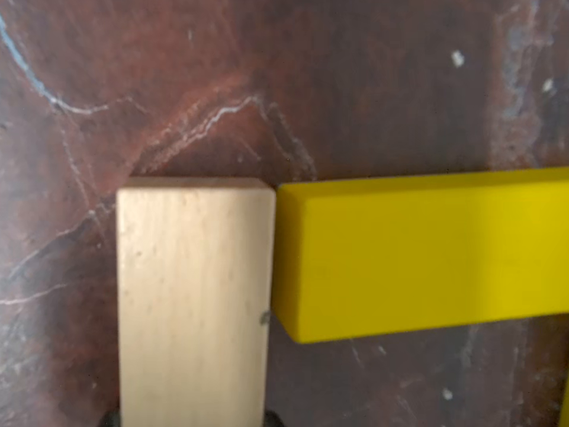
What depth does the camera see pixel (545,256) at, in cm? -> 10.6cm
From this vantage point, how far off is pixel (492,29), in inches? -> 4.1in
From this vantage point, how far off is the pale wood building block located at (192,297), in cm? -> 7.5cm
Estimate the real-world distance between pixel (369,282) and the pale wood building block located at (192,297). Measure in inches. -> 1.5in
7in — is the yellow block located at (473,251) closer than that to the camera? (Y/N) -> Y
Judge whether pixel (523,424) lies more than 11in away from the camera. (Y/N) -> N
